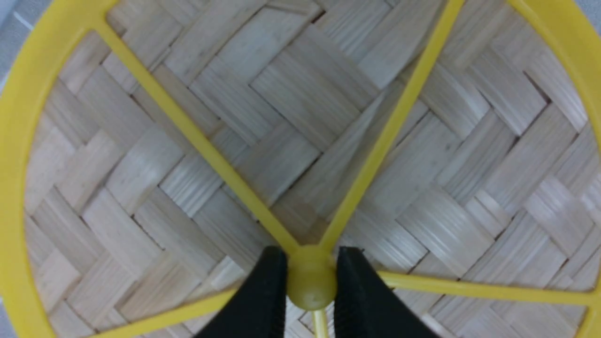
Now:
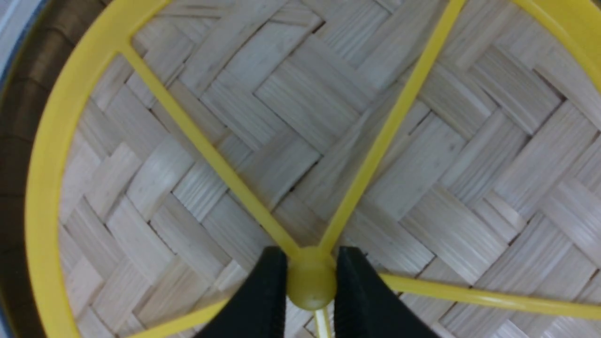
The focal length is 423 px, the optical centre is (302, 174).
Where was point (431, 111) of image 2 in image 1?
[429, 110]
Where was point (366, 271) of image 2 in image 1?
on the gripper
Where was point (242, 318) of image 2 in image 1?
on the gripper
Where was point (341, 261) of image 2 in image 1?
on the gripper
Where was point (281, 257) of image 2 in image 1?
on the gripper
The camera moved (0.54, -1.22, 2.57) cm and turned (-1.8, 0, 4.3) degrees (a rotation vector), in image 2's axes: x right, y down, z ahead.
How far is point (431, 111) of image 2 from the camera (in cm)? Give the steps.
Same point in image 1: (429, 110)
Lens distortion: small
Corrected for the turn = (429, 110) rotated by (1.8, 0, -4.3) degrees = (424, 87)
Shift in y = 87 - 111 = -24 px
Pixels from centre = 87 - 174 = -87 px
Depth = (focal length * move down - pixels from centre * move ahead) / shift = (423 * (-1.22) - (-87) * 2.57) / (-24) = (-516.06 - (-223.59)) / (-24) = -292.47 / (-24) = 12.2 cm
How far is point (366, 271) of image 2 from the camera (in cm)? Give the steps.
Same point in image 1: it moves with the camera, so can't triangulate
Depth: about 9.9 cm
